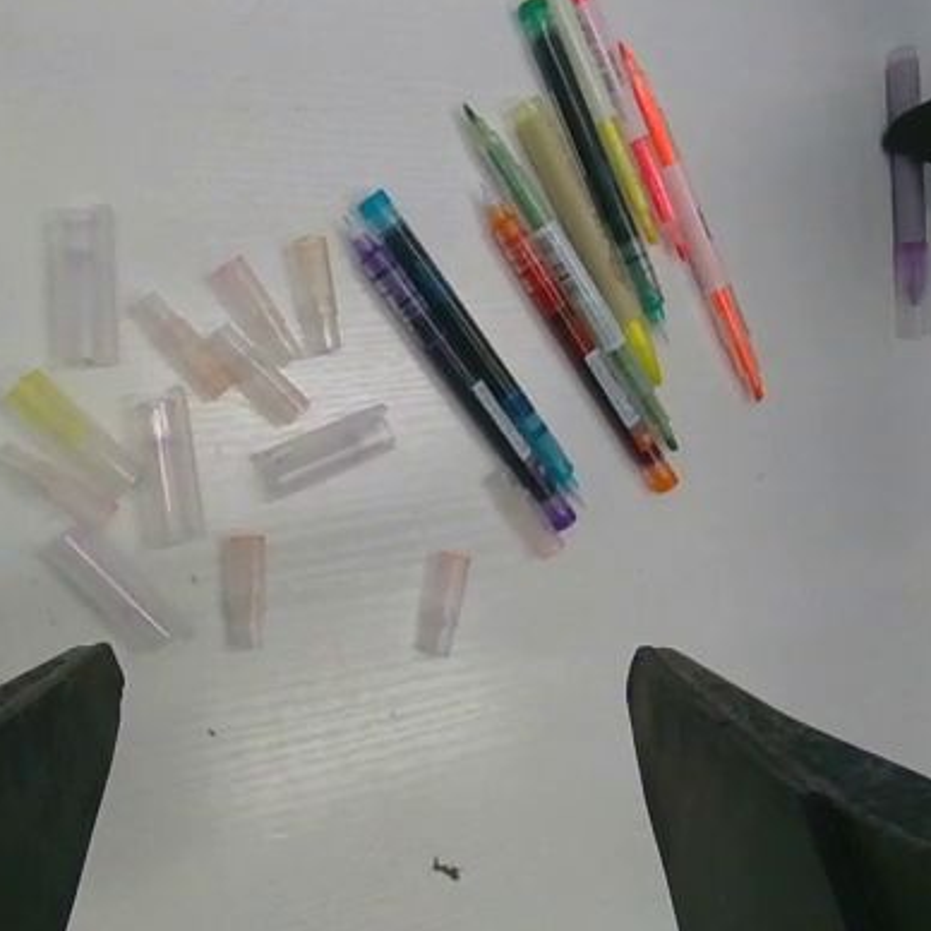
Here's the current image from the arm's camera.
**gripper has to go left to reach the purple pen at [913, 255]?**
No.

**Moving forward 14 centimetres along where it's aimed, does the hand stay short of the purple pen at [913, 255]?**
Yes.

